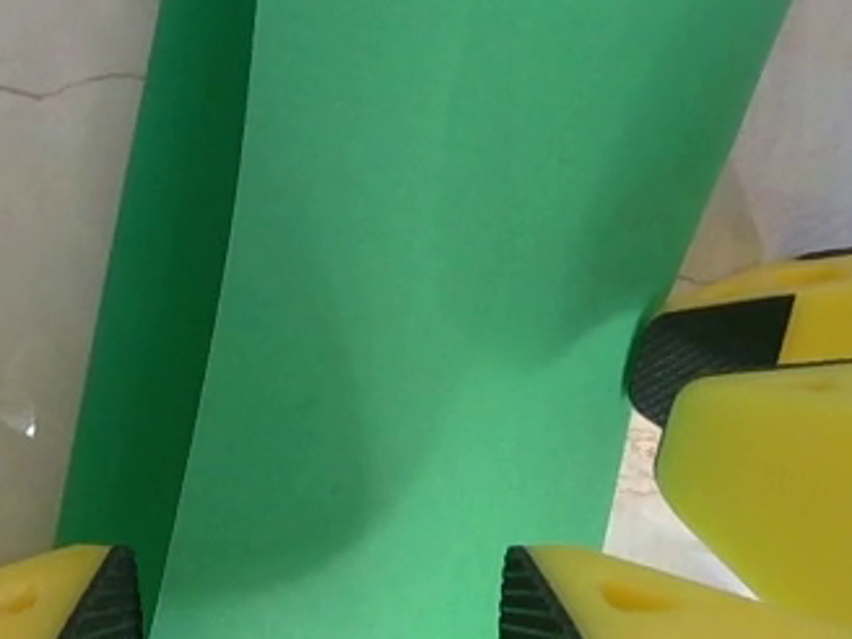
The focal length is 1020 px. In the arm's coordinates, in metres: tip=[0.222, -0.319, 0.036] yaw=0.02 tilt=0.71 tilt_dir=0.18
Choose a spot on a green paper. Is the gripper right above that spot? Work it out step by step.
Green paper: at (154, 325)
Going straight down, the gripper lands at: (205, 506)
Offset right in the picture ≈ -0.004 m
Offset up in the picture ≈ 0.022 m
Picture right, in the arm's axes = (cos(yaw), sin(yaw)) = (cos(0.02), sin(0.02)) = (1.000, 0.020)
Picture up, in the arm's axes = (-sin(yaw), cos(yaw)) = (-0.020, 1.000)
Move = offset right * picture right + offset up * picture up = -0.004 * (1.000, 0.020) + 0.022 * (-0.020, 1.000) = (-0.004, 0.022) m
Target = tip + move = (0.222, -0.319) + (-0.004, 0.022) = (0.218, -0.297) m
Length of the move = sqrt((-0.004)^2 + 0.022^2) = 0.022 m
Lined up (within 0.02 m)? 0.022 >= 0.02, so no
